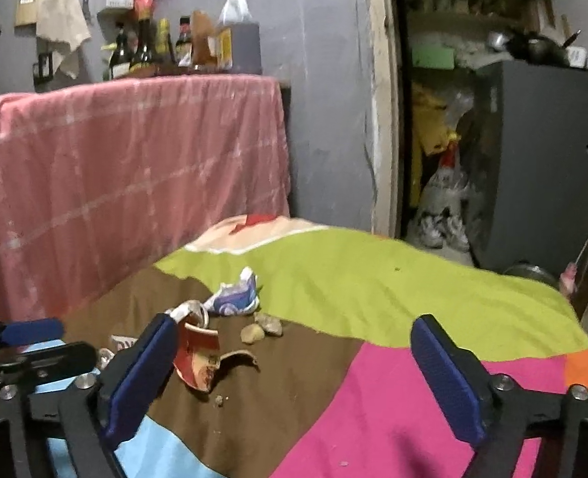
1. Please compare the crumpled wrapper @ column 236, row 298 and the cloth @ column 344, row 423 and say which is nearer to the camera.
the cloth
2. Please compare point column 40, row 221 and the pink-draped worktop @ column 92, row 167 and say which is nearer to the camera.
point column 40, row 221
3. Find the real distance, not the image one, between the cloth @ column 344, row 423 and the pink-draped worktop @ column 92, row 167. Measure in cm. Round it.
35 centimetres
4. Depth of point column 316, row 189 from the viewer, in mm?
779 millimetres
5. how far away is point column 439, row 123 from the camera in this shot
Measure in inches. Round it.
55 inches
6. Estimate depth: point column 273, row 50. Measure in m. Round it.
0.67 metres
